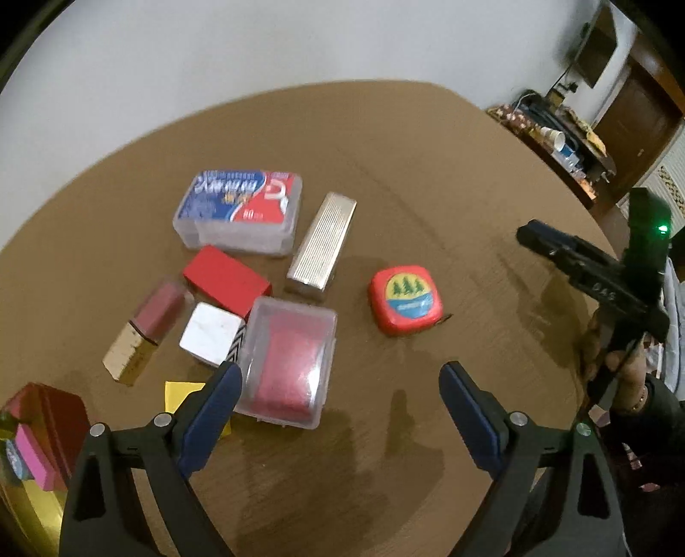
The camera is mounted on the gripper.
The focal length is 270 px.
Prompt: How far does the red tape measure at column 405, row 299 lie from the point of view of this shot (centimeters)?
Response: 15.7 cm.

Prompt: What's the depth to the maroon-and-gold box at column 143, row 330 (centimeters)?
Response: 12.6 cm.

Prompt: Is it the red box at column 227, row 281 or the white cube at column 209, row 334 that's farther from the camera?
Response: The red box.

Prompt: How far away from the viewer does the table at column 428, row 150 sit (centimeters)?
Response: 26.8 cm.

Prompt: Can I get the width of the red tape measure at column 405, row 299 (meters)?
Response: 0.044 m.

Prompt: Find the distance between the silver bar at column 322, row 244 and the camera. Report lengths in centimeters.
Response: 16.7 cm.

